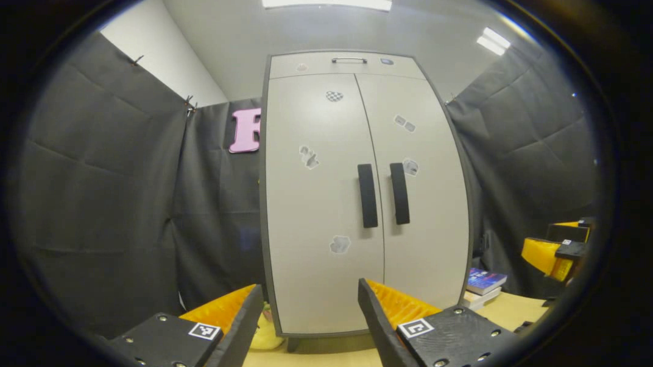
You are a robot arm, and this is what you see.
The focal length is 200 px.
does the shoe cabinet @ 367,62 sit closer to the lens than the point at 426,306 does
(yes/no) no
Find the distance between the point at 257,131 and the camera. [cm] 101.1 cm
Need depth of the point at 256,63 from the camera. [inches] 81.1 in
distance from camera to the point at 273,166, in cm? 47.2 cm
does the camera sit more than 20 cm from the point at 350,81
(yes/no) yes
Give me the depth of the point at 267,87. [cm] 52.1 cm
